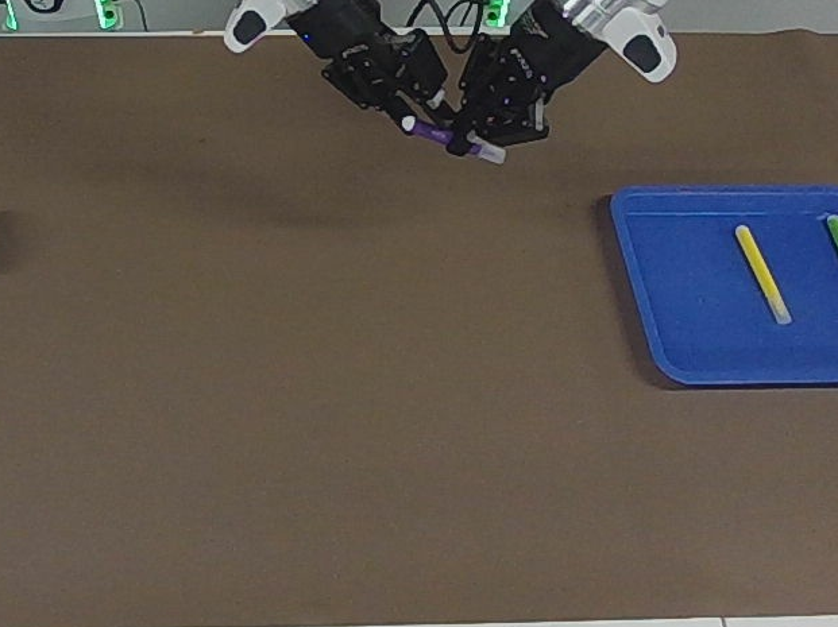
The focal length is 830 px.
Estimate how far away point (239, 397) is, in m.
0.92
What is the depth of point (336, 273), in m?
1.01
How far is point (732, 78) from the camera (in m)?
1.20
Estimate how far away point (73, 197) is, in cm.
106.4
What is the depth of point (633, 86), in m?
1.18
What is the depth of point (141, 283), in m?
0.99
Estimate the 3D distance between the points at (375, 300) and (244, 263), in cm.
16.5
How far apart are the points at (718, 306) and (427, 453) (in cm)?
39.7
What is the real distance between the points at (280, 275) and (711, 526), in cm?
52.9
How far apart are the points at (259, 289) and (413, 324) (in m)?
0.19
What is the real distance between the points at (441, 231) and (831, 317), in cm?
46.8
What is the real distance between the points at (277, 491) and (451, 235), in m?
0.38
